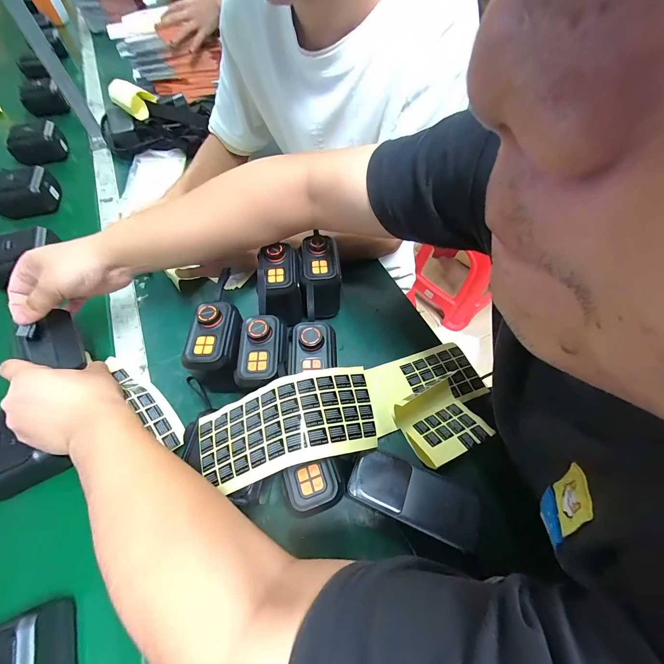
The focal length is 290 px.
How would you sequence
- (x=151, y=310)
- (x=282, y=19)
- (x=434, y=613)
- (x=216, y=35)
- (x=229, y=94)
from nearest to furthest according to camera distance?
(x=434, y=613)
(x=282, y=19)
(x=151, y=310)
(x=229, y=94)
(x=216, y=35)

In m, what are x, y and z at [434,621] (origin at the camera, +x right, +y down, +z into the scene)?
(0.041, 0.117, 0.117)

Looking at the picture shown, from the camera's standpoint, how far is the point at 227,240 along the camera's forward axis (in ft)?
1.131

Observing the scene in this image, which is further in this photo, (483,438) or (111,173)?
(111,173)

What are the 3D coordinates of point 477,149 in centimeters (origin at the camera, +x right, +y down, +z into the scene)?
(10.7, -13.3, 21.2)

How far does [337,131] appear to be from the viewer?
43.6 centimetres

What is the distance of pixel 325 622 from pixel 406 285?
650 millimetres

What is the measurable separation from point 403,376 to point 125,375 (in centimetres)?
36.6

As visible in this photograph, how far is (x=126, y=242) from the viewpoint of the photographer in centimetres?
30.4

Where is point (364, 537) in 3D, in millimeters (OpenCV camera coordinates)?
(35, 223, 314)

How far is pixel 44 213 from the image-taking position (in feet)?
1.963

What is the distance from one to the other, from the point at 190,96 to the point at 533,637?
115.7 centimetres

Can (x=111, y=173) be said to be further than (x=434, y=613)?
Yes

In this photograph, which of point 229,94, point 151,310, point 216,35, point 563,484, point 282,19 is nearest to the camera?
point 563,484

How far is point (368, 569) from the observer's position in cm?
15.3

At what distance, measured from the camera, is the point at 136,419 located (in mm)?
275

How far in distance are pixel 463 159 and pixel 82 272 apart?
0.370m

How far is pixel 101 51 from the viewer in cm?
127.7

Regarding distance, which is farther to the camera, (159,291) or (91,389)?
(159,291)

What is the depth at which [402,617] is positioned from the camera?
122 mm

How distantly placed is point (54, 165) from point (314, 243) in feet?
2.333

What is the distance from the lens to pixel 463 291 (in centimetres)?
118.7

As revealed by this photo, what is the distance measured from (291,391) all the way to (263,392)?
3.1 cm
